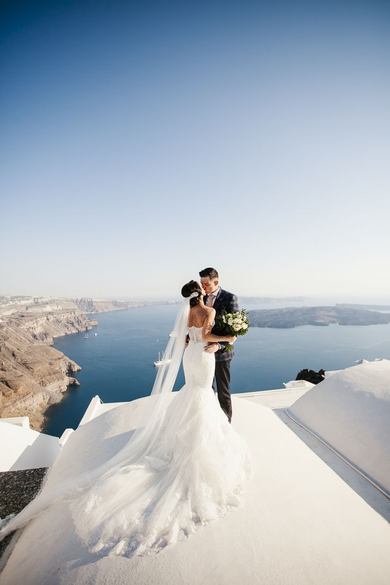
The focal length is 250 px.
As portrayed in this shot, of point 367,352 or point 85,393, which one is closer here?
point 85,393

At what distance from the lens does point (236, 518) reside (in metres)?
1.99

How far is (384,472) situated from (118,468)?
9.85 ft

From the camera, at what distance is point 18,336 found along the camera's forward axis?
197 feet

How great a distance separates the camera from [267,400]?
6.47m

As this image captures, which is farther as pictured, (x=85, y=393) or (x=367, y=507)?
(x=85, y=393)

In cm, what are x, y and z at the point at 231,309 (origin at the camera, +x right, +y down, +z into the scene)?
(47, 22, 322)

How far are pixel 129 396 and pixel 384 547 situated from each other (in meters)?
41.3

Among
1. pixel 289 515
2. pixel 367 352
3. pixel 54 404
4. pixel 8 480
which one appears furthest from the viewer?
pixel 367 352

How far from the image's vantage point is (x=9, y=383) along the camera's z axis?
3747 centimetres

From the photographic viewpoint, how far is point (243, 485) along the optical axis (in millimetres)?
2273

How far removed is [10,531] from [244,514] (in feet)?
6.44

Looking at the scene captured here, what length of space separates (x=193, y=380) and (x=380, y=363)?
391 centimetres

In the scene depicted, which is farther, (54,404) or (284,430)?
(54,404)

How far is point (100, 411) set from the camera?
653 centimetres

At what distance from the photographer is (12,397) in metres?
35.5

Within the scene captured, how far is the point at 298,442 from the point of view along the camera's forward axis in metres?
3.36

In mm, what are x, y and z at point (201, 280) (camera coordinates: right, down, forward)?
(79, -142, 2986)

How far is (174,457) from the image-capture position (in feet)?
7.61

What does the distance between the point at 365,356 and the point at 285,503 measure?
6038 centimetres

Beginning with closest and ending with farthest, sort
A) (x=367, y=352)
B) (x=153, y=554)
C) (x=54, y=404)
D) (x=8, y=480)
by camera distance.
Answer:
(x=153, y=554)
(x=8, y=480)
(x=54, y=404)
(x=367, y=352)

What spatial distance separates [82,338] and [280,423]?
82.0 m

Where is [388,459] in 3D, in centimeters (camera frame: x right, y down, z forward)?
(228, 197, 296)
